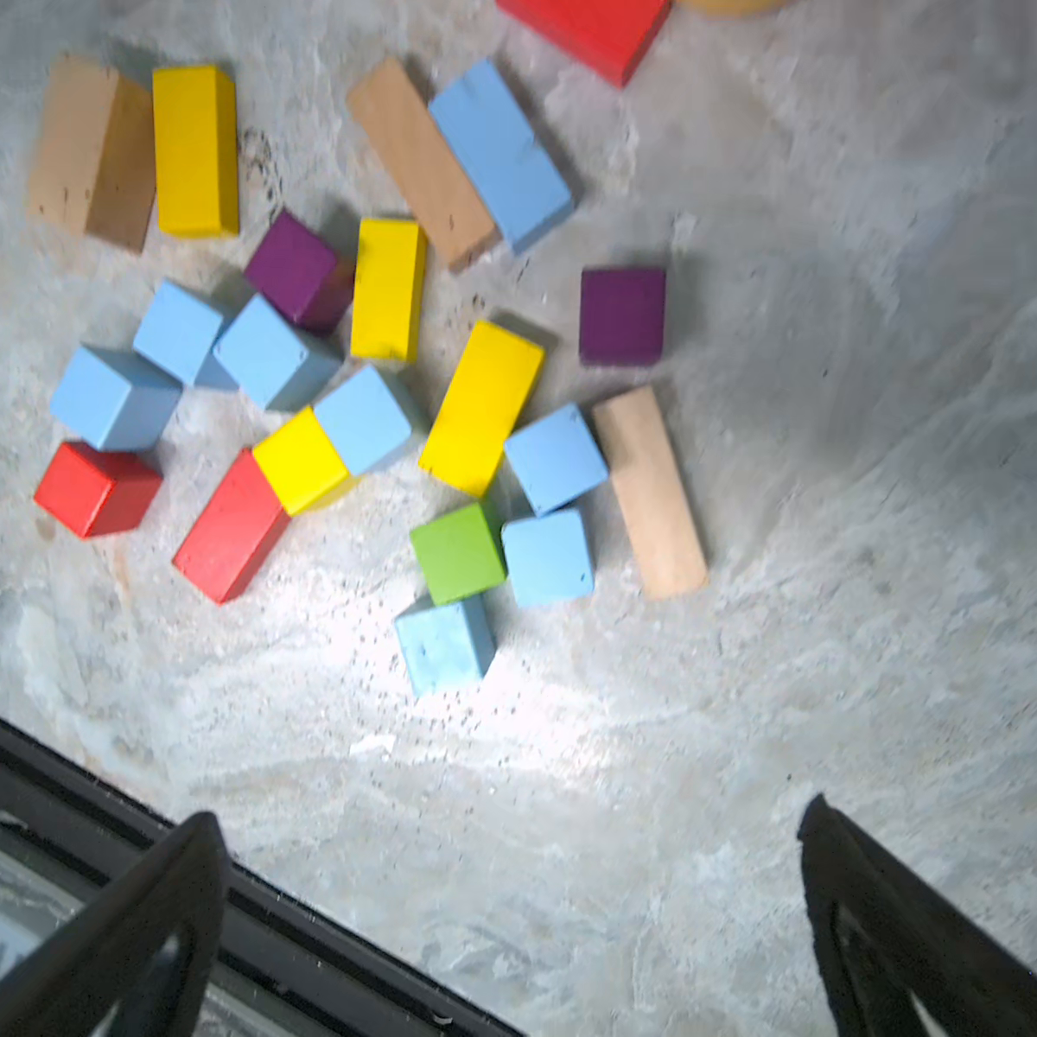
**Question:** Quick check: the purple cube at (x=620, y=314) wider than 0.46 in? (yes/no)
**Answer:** yes

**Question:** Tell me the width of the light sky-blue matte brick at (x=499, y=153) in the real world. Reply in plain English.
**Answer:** The light sky-blue matte brick at (x=499, y=153) is approximately 1.1 in in width.

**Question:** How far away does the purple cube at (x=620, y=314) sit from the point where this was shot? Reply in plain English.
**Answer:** As far as I can tell, the purple cube at (x=620, y=314) is 8.1 in from the camera.

